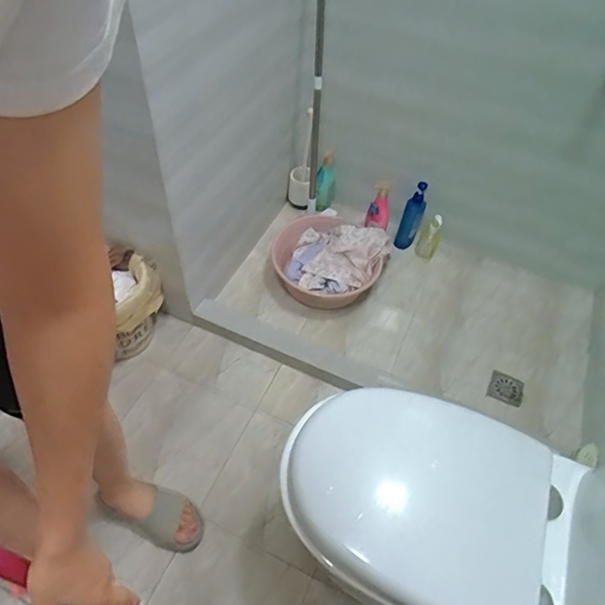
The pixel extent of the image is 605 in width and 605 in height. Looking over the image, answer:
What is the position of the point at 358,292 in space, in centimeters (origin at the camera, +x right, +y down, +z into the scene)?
(18.0, -3.3, 152.1)

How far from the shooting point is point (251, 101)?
1.36 metres

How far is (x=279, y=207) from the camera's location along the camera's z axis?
72.58 inches

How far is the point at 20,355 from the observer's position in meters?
0.34

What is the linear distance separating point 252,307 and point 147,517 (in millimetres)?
696

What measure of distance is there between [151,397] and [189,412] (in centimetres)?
11.2

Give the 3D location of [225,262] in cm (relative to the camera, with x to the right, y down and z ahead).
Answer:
(-26.0, -13.6, 160.0)

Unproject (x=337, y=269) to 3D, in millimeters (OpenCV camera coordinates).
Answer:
(113, -108, 1552)

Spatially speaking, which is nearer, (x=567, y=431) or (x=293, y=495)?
(x=293, y=495)

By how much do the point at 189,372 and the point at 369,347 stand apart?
55.6 centimetres

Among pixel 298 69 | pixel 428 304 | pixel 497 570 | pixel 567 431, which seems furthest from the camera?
pixel 428 304

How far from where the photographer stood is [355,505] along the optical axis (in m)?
0.77

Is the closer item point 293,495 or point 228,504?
point 293,495

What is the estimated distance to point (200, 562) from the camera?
1072 millimetres

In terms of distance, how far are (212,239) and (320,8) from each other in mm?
727

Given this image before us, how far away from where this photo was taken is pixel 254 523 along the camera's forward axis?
1.16 m

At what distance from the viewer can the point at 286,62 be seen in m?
1.43

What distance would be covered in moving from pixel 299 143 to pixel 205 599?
1357mm

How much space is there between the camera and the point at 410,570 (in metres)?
0.71

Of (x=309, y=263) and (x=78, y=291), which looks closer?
(x=78, y=291)

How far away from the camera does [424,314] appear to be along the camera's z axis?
161.1 cm

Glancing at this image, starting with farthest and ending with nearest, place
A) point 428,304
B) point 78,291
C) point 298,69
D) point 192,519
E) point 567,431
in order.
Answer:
point 428,304 → point 298,69 → point 567,431 → point 192,519 → point 78,291

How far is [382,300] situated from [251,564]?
36.53 inches
